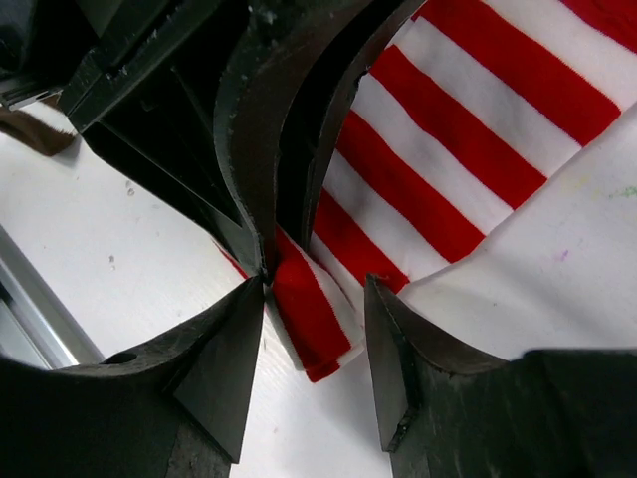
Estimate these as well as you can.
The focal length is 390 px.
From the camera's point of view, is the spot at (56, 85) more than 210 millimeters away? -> No.
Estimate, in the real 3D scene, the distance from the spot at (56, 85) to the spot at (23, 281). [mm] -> About 198 millimeters.
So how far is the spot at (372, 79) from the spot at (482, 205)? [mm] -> About 70 millimeters.
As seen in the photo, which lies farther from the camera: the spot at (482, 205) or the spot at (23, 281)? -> The spot at (23, 281).
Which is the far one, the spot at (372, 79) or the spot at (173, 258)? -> The spot at (173, 258).
